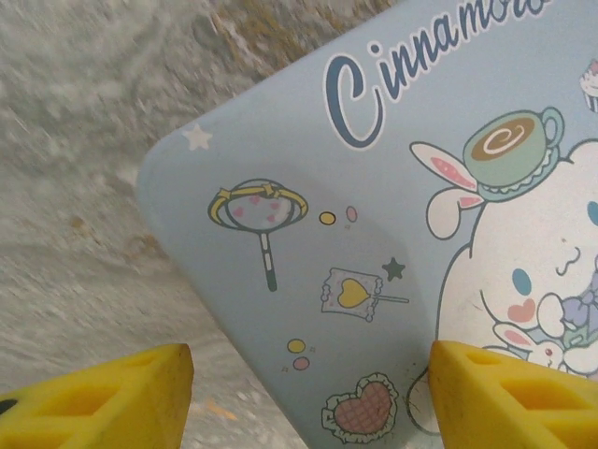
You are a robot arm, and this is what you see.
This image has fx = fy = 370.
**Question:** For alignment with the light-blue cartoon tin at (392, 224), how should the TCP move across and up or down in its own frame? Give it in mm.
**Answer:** 22 mm to the right and 29 mm up.

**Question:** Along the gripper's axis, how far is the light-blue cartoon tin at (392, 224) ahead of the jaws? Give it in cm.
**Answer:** Approximately 2.0 cm.

